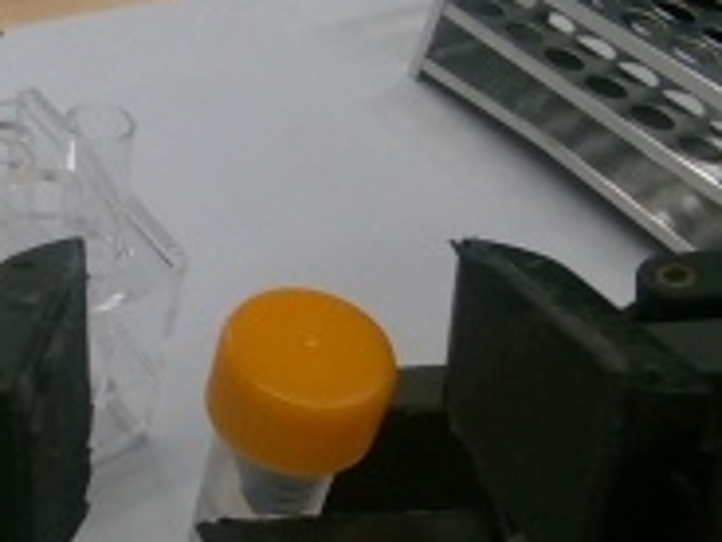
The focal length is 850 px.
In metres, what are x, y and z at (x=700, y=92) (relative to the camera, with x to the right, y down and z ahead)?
(0.122, -0.066, 0.349)

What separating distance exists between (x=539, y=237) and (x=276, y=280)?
122mm

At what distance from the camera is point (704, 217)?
1.218 feet

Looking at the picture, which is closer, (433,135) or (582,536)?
(582,536)

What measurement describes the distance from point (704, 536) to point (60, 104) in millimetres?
326

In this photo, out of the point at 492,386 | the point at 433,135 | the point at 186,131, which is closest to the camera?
the point at 492,386

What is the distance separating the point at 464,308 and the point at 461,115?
33.8 centimetres

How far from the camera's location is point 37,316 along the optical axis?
0.267 ft

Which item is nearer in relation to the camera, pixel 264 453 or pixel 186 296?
pixel 264 453

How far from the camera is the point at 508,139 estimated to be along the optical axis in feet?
1.390

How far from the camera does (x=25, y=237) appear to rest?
0.629 ft

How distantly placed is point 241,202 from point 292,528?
239 millimetres

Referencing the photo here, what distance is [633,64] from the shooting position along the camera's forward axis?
1.350ft

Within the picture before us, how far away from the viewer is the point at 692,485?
0.247ft

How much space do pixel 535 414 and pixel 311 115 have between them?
32.2 centimetres

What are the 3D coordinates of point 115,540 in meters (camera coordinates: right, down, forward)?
(-0.065, 0.072, 0.219)

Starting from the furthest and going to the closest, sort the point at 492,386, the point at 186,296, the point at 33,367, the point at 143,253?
1. the point at 186,296
2. the point at 143,253
3. the point at 492,386
4. the point at 33,367

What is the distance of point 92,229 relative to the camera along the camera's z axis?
0.655ft

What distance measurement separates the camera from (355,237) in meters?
0.341

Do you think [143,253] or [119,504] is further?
[119,504]

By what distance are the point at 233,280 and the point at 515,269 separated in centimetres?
21.7

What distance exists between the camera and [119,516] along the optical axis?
22.5cm

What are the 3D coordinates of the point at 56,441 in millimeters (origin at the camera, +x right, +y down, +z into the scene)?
(-30, 17, 81)
